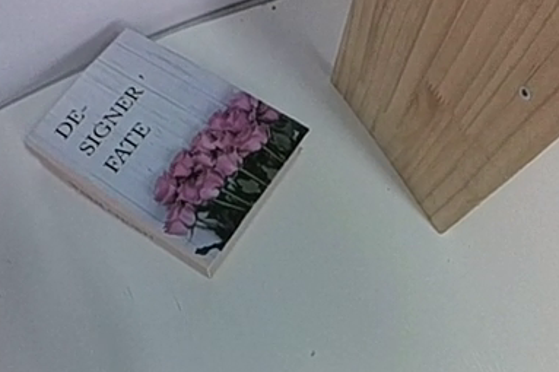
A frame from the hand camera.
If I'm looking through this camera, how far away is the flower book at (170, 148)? about 430 millimeters
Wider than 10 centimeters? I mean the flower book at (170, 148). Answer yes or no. yes
